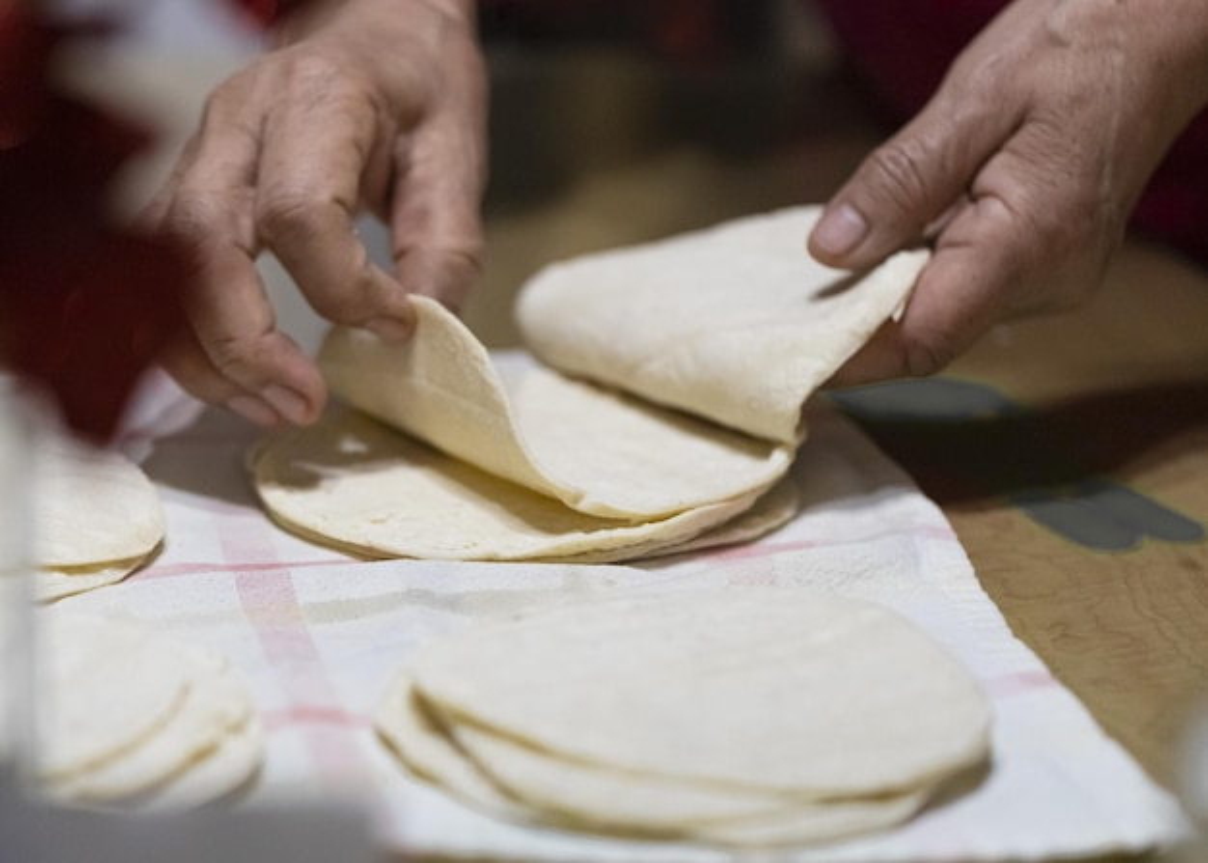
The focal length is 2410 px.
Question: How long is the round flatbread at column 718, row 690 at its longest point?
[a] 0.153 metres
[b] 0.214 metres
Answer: a

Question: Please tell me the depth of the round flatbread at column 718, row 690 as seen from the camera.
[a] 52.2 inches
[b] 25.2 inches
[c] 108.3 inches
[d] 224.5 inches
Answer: b

